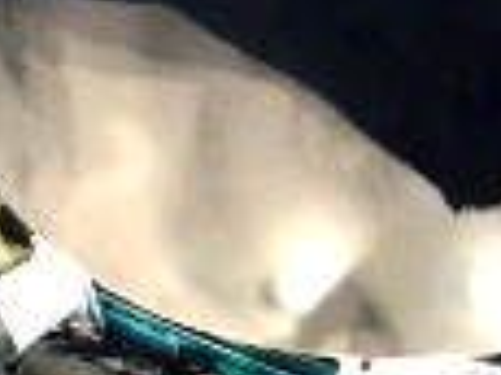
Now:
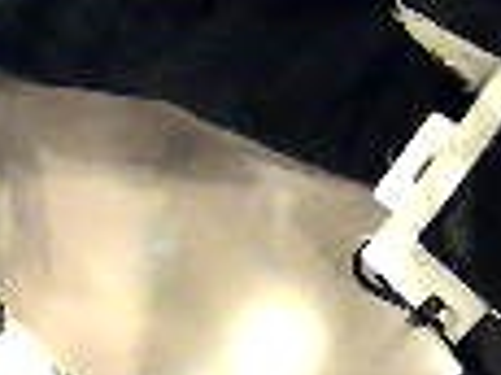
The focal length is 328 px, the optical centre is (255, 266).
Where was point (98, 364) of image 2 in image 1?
[128, 257]
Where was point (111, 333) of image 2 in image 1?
[141, 226]
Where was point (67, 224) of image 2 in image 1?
[88, 118]
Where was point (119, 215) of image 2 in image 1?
[142, 95]
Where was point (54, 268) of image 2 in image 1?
[78, 169]
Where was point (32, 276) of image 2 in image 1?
[56, 185]
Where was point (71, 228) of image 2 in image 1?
[93, 122]
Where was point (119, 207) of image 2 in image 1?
[141, 86]
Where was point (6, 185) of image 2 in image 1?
[24, 97]
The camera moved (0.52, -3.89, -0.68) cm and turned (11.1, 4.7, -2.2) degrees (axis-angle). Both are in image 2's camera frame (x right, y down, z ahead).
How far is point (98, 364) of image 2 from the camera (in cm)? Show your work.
Same point in image 1: (128, 257)
Lens distortion: too large to triangulate
Depth ≈ 25.2 cm
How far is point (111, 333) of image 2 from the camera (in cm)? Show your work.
Same point in image 1: (141, 226)
Lens distortion: too large to triangulate
Depth ≈ 23.3 cm
